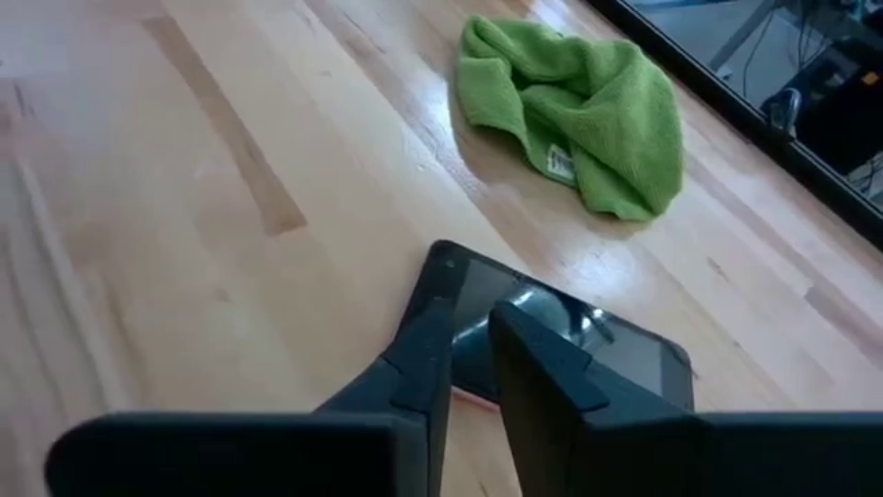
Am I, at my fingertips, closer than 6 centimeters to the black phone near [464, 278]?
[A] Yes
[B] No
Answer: [B]
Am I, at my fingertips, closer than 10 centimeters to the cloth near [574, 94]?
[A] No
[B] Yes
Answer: [A]
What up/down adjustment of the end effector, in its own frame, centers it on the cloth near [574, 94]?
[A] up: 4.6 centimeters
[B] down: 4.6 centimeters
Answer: [A]
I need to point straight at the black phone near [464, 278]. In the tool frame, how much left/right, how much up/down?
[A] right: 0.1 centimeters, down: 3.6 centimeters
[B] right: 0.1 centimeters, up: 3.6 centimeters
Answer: [A]
